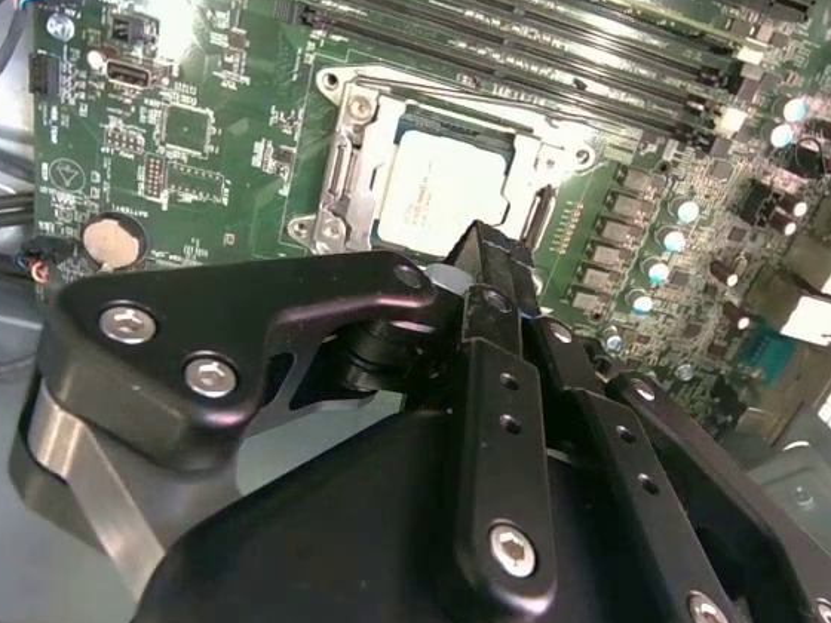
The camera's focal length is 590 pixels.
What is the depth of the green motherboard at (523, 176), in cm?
21.7
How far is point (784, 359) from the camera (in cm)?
25.2
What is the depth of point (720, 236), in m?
0.238
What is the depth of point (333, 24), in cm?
19.5
